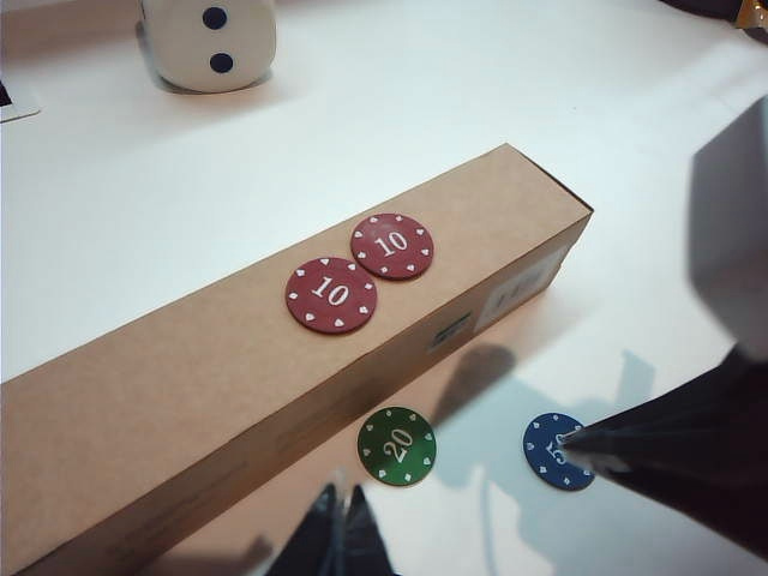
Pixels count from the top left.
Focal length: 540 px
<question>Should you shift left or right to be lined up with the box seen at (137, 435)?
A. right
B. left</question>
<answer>B. left</answer>
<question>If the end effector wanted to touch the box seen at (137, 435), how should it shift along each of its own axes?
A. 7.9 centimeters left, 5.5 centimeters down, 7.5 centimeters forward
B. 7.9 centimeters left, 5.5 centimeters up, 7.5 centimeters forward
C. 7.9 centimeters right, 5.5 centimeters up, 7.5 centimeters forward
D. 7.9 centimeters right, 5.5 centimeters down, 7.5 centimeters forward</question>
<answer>A. 7.9 centimeters left, 5.5 centimeters down, 7.5 centimeters forward</answer>
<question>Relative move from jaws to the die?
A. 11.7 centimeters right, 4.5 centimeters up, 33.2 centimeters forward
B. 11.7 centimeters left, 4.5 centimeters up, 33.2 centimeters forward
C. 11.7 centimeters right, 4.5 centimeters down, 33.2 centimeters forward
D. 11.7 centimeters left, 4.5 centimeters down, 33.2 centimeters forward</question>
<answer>B. 11.7 centimeters left, 4.5 centimeters up, 33.2 centimeters forward</answer>
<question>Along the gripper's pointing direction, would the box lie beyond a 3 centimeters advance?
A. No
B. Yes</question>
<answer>B. Yes</answer>
